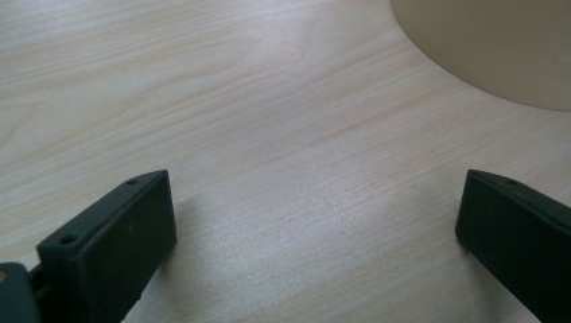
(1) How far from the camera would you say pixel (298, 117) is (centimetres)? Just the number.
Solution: 13.7
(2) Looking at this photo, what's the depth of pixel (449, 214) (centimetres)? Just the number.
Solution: 11.3
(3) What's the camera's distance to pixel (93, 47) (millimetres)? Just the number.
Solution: 153
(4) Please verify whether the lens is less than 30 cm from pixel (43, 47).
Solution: Yes
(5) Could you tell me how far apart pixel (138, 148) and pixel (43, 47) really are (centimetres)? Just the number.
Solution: 8.5
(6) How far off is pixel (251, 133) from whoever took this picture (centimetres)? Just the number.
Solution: 13.3
